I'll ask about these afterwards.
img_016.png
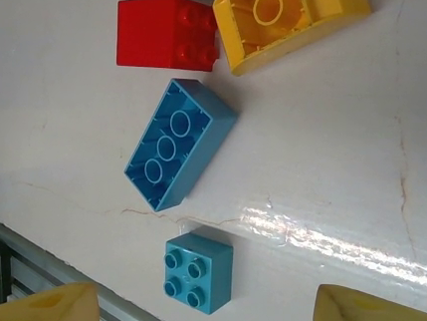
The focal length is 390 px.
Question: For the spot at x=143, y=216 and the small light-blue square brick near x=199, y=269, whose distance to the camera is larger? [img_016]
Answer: the spot at x=143, y=216

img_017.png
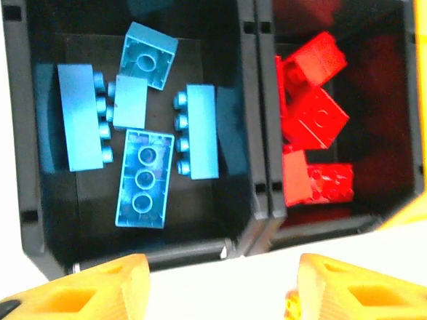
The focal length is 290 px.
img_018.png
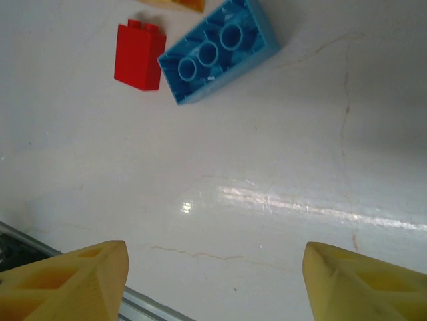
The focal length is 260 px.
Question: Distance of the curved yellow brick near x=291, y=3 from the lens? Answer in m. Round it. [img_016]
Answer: 0.15m

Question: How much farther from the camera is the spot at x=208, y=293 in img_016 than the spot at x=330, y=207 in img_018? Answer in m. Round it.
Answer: 0.05m

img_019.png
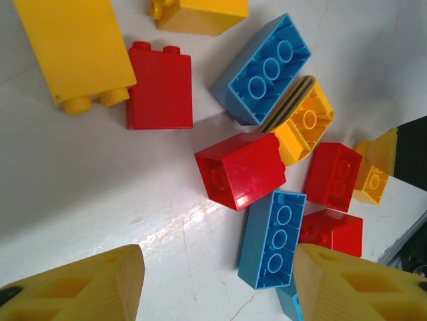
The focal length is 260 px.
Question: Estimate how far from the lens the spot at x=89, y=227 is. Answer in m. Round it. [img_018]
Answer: 0.30m

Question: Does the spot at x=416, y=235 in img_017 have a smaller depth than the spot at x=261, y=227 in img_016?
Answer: no

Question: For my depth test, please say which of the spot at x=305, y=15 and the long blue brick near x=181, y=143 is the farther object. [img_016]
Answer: the long blue brick near x=181, y=143

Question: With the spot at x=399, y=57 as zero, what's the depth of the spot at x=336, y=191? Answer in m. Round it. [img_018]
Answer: 0.03m

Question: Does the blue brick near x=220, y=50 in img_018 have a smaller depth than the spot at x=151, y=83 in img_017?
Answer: yes

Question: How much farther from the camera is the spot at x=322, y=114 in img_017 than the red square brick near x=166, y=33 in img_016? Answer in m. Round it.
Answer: 0.03m

